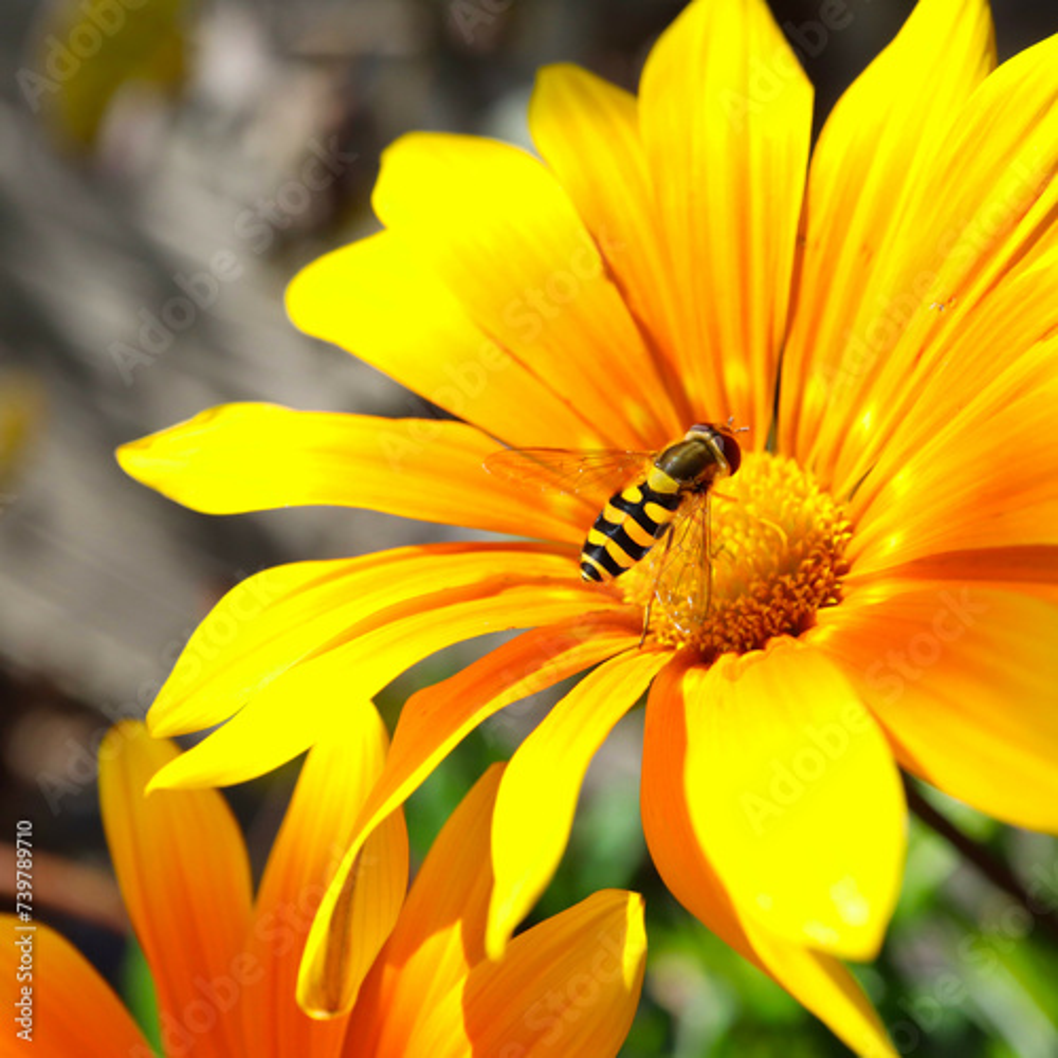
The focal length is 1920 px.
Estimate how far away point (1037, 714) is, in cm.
9.9
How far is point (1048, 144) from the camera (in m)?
0.12
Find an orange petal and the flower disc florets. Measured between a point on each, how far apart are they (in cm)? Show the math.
Orange petal: at (371, 671), depth ≈ 11.5 cm
Flower disc florets: at (754, 563), depth ≈ 12.6 cm
Gap in the image plane ≈ 2.5 cm
Depth gap = 12.6 - 11.5 = 1.1 cm
Straight-line distance = √(gap in the image plane² + depth gap²) = √(2.5² + 1.1²) = 2.7 cm
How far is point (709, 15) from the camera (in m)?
0.13
